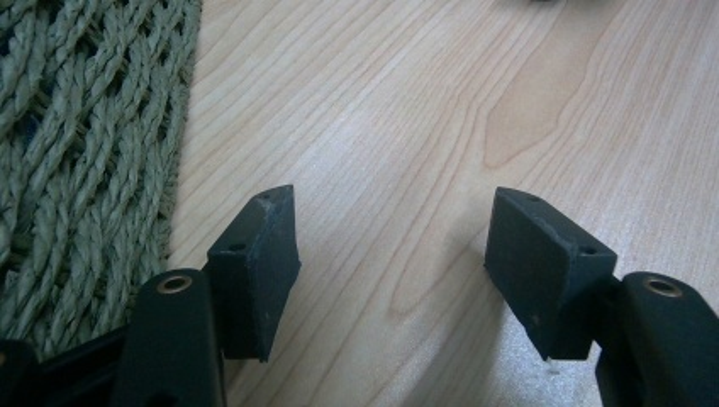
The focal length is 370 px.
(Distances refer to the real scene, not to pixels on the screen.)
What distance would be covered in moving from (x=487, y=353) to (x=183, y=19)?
6.10 inches

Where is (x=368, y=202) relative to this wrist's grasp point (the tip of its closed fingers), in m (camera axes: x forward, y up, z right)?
(0.003, 0.008, -0.007)

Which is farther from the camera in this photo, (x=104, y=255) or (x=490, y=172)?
(x=490, y=172)

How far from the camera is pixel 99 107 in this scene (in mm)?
85

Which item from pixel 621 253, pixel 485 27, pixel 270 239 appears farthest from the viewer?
pixel 485 27

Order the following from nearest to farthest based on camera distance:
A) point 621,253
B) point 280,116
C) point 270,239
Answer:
1. point 270,239
2. point 621,253
3. point 280,116

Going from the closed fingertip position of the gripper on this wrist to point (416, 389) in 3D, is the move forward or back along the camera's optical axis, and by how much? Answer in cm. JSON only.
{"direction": "back", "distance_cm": 2.2}

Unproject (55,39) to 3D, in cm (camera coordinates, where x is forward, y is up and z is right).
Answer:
(7.5, 3.4, -6.3)

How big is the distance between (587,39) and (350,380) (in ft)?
0.54

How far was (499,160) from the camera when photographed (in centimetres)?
12.5

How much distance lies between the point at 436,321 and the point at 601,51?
0.14 meters

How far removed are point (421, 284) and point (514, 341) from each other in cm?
2.8

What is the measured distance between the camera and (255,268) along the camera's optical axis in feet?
0.22

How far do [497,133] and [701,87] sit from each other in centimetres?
8.7

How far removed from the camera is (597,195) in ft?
0.39

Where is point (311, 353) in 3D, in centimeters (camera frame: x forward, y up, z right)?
(9.5, -3.9, -1.3)

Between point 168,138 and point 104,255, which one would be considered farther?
point 168,138

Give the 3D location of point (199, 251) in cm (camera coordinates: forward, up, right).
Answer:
(10.8, -1.4, -4.7)

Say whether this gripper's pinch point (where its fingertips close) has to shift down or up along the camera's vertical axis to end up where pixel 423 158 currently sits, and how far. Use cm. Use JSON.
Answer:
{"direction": "up", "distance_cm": 2.3}

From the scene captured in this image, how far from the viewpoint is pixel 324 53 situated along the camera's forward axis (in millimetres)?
151

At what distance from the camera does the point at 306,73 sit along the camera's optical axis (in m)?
0.14

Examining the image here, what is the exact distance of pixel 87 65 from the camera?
0.08m

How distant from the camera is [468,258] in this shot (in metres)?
0.11

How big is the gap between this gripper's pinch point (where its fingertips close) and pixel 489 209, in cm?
3.2

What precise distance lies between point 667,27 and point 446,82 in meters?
0.11

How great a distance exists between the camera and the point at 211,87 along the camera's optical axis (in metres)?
0.14

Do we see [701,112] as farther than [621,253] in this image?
Yes
